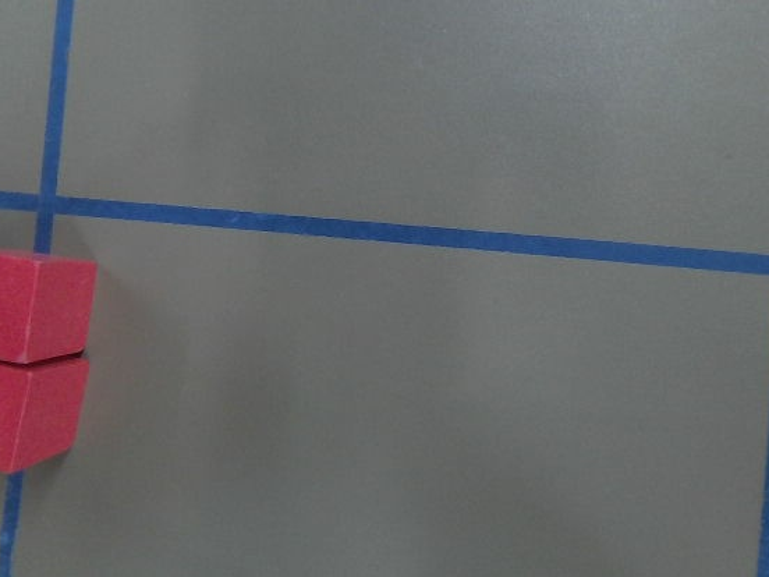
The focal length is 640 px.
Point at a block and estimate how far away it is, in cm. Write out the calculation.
Location: (21, 301)
Edges: (16, 363), (26, 253)
Apparent size = √((26 - 16)² + (363 - 253)²) = 110 px
Real size ≈ 5.3 cm
Distance = focal length · real size / apparent size = 640 · 5.3 / 110 = 30.8 cm
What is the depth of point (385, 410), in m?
0.336
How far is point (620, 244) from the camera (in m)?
0.327
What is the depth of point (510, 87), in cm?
33.5
